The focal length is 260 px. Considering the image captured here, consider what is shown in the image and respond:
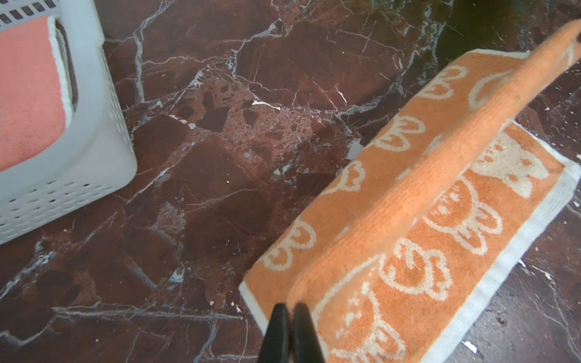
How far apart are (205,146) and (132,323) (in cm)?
13.7

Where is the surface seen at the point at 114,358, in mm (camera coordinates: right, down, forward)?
(-124, 116, 189)

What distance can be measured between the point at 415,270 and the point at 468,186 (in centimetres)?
7.8

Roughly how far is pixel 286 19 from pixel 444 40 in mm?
165

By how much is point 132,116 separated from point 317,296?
0.753 feet

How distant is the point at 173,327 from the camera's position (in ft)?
0.64

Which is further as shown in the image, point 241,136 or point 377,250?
point 241,136

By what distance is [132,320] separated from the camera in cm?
19.5

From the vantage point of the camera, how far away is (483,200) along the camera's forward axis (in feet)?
0.67

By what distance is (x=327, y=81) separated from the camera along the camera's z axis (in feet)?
0.81

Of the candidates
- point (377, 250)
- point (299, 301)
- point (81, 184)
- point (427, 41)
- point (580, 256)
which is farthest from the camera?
point (427, 41)

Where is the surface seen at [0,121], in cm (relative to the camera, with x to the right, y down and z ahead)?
(-23.2, -4.5, 21.0)

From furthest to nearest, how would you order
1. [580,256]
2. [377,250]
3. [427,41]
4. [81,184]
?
[427,41] → [580,256] → [81,184] → [377,250]

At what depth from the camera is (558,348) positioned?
0.605ft

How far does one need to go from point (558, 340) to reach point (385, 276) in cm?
12.9

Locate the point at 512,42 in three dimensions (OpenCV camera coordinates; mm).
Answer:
(228, -134, 257)

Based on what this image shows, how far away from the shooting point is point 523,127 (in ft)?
0.76

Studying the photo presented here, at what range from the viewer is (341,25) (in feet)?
0.88

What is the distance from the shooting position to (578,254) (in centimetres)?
20.1

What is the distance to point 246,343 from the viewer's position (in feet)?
0.62

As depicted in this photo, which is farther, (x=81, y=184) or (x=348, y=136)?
(x=348, y=136)

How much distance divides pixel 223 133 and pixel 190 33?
116 millimetres
